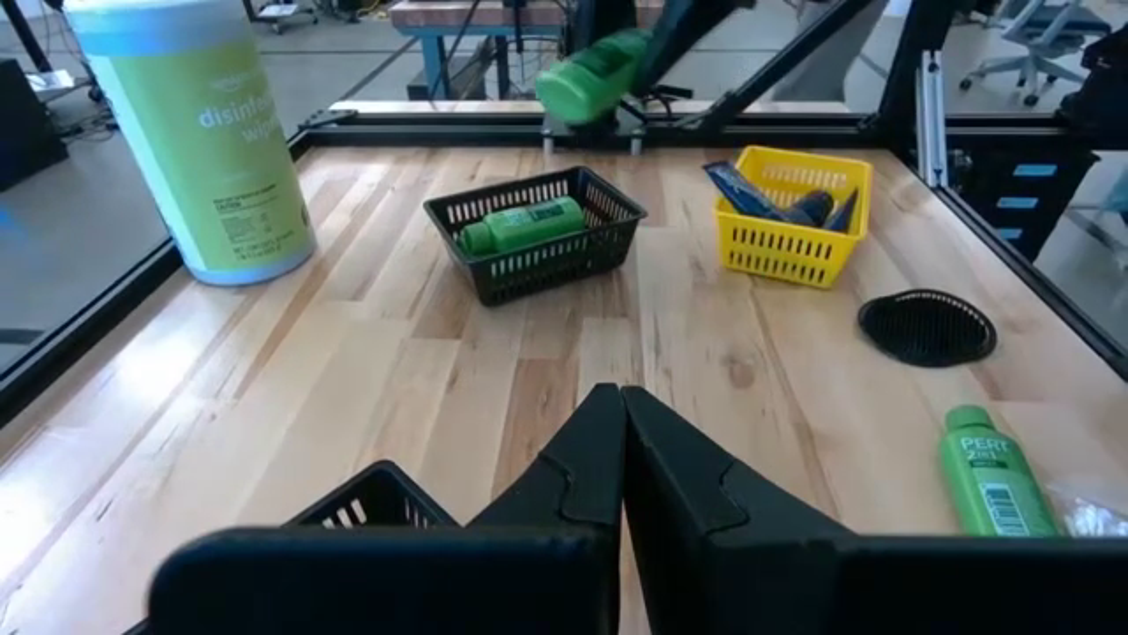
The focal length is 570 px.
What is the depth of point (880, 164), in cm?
65.5
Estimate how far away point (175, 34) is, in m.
0.369
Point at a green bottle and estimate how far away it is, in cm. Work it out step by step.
Location: (1000, 503)
Opposite edges: (954, 496), (1026, 462)
Size in pixels = sqrt((1026 - 954)^2 + (496 - 462)^2) = 80 px
Physical size: about 4.2 cm
Distance from the camera = focal length * physical size / size in pixels = 570 * 4.2 / 80 = 29.9 cm
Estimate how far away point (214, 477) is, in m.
0.327
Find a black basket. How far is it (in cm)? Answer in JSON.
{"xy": [573, 256], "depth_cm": 44.9}
